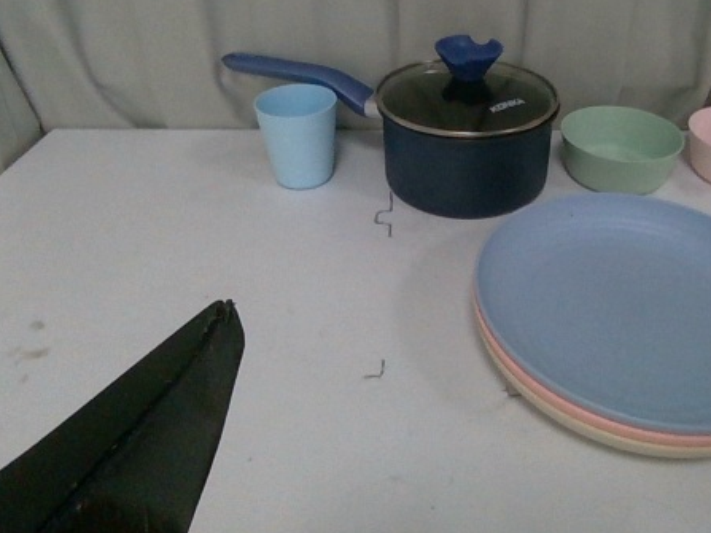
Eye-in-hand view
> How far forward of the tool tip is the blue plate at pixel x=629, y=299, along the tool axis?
approximately 28 centimetres
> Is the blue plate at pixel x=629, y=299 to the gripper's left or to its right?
right
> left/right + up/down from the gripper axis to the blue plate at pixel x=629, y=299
right by 14 centimetres, then down by 24 centimetres
